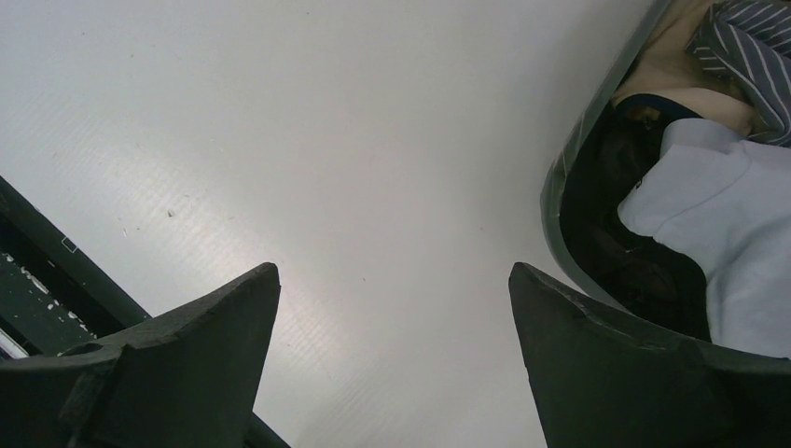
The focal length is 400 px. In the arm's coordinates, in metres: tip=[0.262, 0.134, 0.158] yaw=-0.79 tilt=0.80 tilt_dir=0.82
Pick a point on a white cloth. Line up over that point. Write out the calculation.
White cloth: pixel (707, 204)
Going straight down, the gripper lands at: (404, 227)
Error right in the image ≈ 0.159 m
Error up in the image ≈ 0.021 m
Image right, in the arm's axes = (cos(yaw), sin(yaw)) = (cos(-0.79), sin(-0.79)) = (0.704, -0.710)
Image up, in the arm's axes = (-sin(yaw), cos(yaw)) = (0.710, 0.704)
Move = error right × image right + error up × image up = 0.159 × (0.704, -0.710) + 0.021 × (0.710, 0.704) = (0.127, -0.098) m
Target = tip + move = (0.262, 0.134) + (0.127, -0.098) = (0.389, 0.036) m
Length of the move = √(0.127² + (-0.098)²) = 0.160 m
Lined up to begin with (within 0.02 m)? 0.160 ≥ 0.02, so no
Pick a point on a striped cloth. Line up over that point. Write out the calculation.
Striped cloth: pixel (740, 44)
Going straight down, the gripper lands at: (404, 227)
Error right in the image ≈ 0.194 m
Error up in the image ≈ 0.112 m
Image right, in the arm's axes = (cos(yaw), sin(yaw)) = (cos(-0.79), sin(-0.79)) = (0.704, -0.710)
Image up, in the arm's axes = (-sin(yaw), cos(yaw)) = (0.710, 0.704)
Move = error right × image right + error up × image up = 0.194 × (0.704, -0.710) + 0.112 × (0.710, 0.704) = (0.216, -0.059) m
Target = tip + move = (0.262, 0.134) + (0.216, -0.059) = (0.478, 0.075) m
Length of the move = √(0.216² + (-0.059)²) = 0.224 m
Lined up to begin with (within 0.02 m)? 0.224 ≥ 0.02, so no
